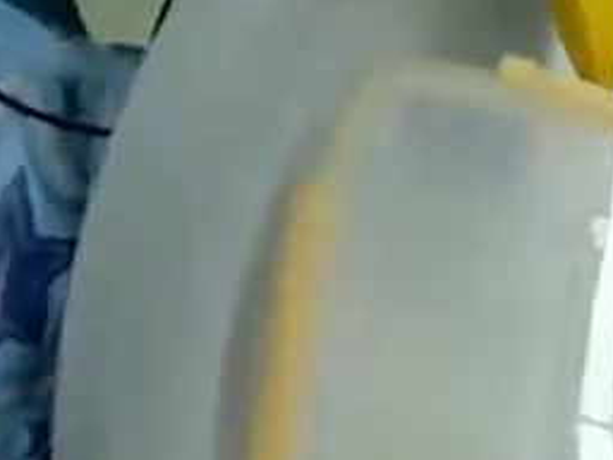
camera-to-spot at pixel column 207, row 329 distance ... 20cm.
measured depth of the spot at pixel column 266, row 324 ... 20cm.
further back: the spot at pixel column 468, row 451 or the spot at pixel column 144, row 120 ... The spot at pixel column 144, row 120.
